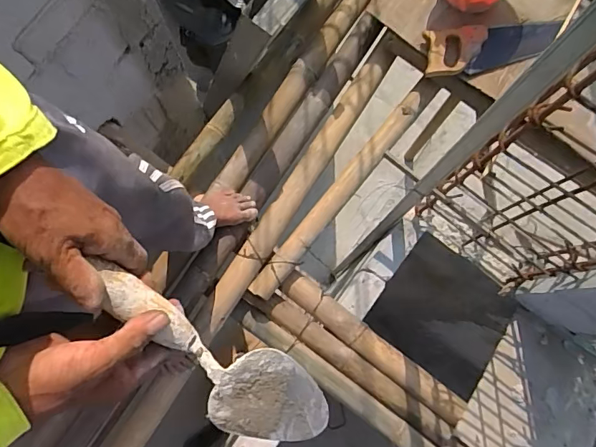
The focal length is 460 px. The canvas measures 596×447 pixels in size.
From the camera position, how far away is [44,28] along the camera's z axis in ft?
2.99

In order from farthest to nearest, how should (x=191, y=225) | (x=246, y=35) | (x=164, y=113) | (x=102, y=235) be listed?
(x=164, y=113)
(x=246, y=35)
(x=191, y=225)
(x=102, y=235)

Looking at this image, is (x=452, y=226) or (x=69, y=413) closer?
(x=69, y=413)

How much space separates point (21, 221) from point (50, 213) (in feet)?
0.06

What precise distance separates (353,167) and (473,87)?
0.37 metres

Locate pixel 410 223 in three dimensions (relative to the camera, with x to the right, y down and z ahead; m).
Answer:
(0.327, -0.001, 1.340)

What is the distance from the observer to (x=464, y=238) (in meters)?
1.29

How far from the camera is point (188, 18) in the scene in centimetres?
222.3

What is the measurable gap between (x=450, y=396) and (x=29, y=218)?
3.831ft

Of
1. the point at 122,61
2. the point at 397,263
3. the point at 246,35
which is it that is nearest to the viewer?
the point at 246,35

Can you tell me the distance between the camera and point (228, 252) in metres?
1.19

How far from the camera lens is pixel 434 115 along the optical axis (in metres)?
2.69

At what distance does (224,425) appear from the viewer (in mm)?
373

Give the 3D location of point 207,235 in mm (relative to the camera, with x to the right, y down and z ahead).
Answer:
(-211, 28, 1071)

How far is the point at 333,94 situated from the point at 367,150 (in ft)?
0.59

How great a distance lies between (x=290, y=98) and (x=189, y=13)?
1.23m

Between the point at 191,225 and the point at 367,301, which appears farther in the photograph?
the point at 367,301

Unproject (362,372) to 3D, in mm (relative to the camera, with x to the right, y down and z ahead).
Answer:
(171, 395, 1215)

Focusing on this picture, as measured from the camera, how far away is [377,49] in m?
1.25

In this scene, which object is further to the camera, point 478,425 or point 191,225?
point 478,425

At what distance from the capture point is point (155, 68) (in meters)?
1.34

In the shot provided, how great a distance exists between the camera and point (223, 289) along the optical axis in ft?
3.90

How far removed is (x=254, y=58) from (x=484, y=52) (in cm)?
58.4
